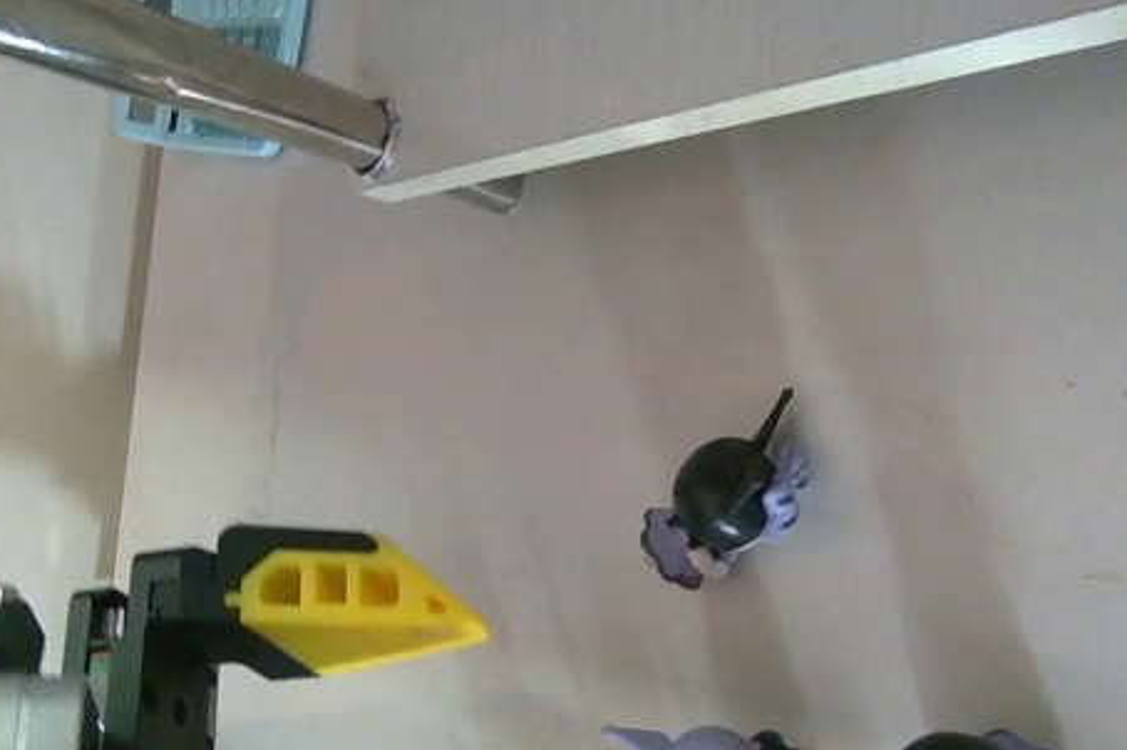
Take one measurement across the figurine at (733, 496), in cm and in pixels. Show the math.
Actual span ≈ 5.8 cm
Endpoints: (646, 555), (801, 451)
Span in pixels = √((801 − 646)² + (555 − 451)²) = 187 px
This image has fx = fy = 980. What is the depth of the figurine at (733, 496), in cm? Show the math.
Distance from the camera = focal length × actual span / span in pixels = 980 × 5.8 / 187 = 30.4 cm
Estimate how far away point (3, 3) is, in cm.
27.4
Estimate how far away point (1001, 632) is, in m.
0.266
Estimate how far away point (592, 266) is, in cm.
37.7
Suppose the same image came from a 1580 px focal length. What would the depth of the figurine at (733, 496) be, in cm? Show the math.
Distance from the camera = focal length × actual span / span in pixels = 1580 × 5.8 / 187 = 49.0 cm
